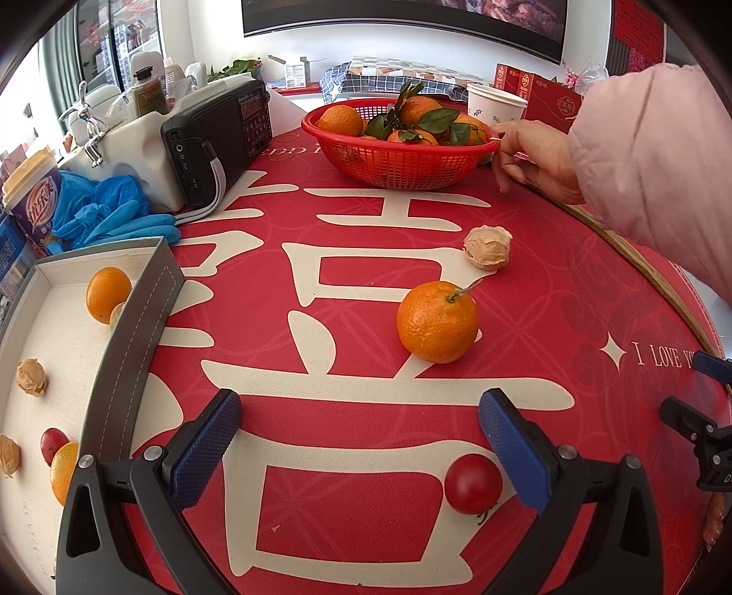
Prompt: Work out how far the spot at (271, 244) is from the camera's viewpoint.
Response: 17.1 cm

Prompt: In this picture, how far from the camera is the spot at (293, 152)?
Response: 26.3 cm

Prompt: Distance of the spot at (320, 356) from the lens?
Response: 12.6 cm

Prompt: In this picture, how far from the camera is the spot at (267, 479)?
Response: 9.3 cm

